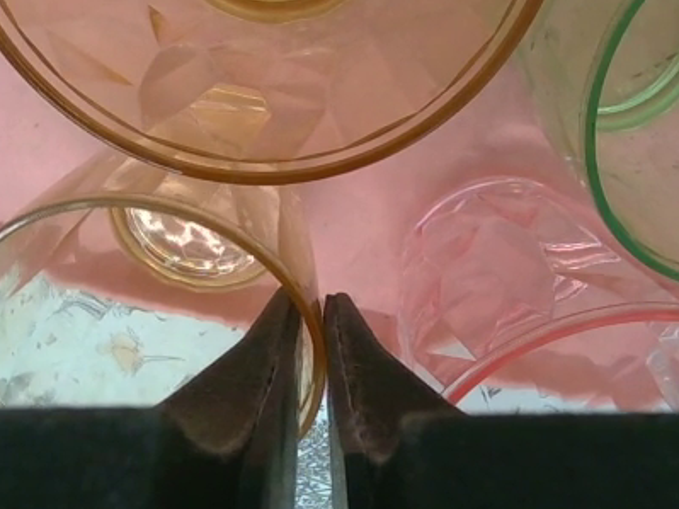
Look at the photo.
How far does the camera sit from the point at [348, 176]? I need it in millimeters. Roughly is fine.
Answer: 199 millimeters
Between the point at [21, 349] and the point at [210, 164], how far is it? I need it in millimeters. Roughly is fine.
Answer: 82 millimeters
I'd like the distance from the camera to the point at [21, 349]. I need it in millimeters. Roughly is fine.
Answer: 150 millimeters
